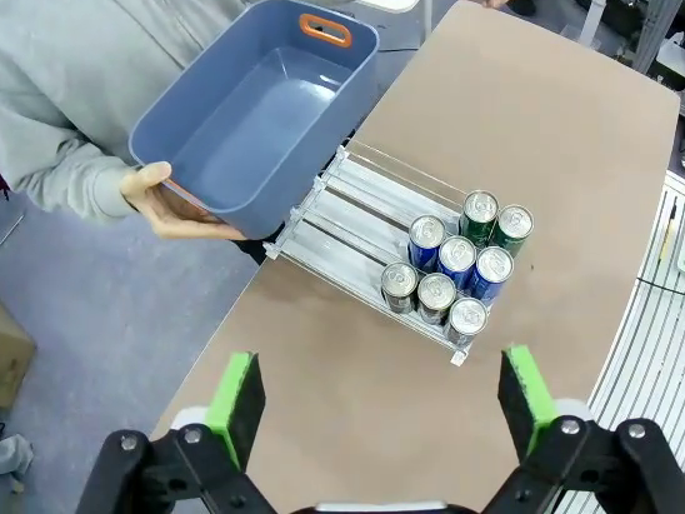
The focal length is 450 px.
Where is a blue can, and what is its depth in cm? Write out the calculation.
Position in the image: (495, 263)
Edge pixels: (476, 266), (504, 282)
Apparent size = sqrt((504 - 476)^2 + (282 - 266)^2) = 32 px
Real size ≈ 4.5 cm
Depth = focal length * real size / apparent size = 450 * 4.5 / 32 = 63.3 cm
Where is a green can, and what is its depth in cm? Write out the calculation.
Position in the image: (481, 206)
Edge pixels: (461, 213), (494, 222)
Apparent size = sqrt((494 - 461)^2 + (222 - 213)^2) = 34 px
Real size ≈ 4.8 cm
Depth = focal length * real size / apparent size = 450 * 4.8 / 34 = 63.5 cm
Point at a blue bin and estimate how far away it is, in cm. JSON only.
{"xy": [250, 123], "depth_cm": 62.9}
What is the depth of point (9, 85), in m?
0.421
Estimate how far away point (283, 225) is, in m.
0.807
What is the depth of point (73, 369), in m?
1.548
